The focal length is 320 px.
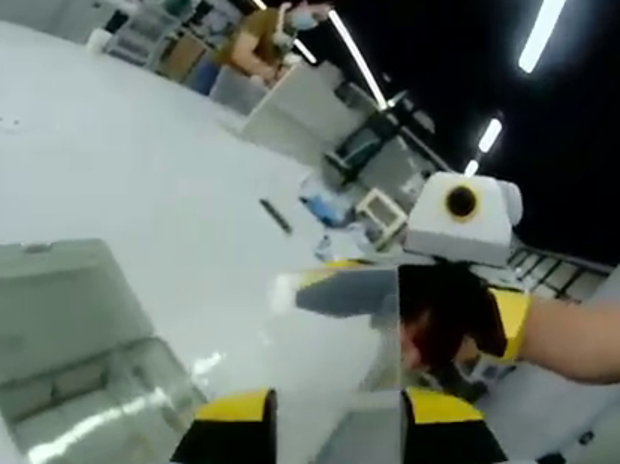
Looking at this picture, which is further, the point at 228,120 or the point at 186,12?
the point at 186,12

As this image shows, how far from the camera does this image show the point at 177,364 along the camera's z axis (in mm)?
236

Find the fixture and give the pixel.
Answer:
(65, 356)

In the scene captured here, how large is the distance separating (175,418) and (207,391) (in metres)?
0.054

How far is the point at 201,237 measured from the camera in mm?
491

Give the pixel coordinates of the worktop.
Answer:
(65, 132)

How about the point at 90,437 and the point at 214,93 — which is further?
the point at 214,93

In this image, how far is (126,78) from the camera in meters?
0.766

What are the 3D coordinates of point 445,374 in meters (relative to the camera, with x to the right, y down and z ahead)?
(1.221, 1.287, 2.492)

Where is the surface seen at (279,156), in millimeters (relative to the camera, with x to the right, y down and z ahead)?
(-140, -342, 1412)

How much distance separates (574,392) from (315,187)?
196.6 centimetres

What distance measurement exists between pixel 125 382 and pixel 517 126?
4.641 meters

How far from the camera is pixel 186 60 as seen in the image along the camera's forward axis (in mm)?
3526

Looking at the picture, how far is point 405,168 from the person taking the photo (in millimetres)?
5548

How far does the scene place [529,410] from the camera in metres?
1.559

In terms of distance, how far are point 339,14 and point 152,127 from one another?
4.808m

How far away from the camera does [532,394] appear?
5.458ft

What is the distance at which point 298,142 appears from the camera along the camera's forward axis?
1.497 meters
